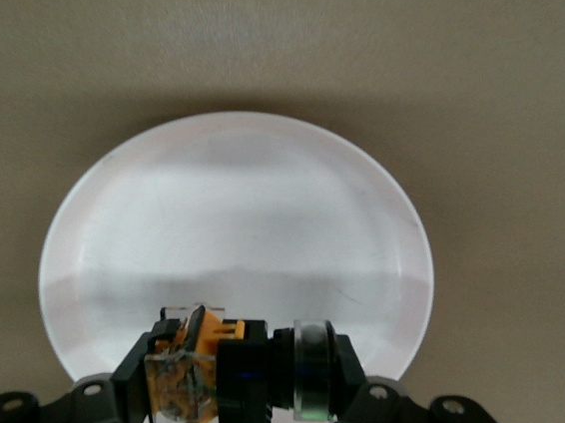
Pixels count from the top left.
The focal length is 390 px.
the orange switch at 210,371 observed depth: 5.0 inches
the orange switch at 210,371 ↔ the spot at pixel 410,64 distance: 6.0 inches
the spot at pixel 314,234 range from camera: 7.6 inches
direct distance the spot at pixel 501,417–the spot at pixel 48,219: 11.3 inches
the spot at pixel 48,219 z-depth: 7.2 inches
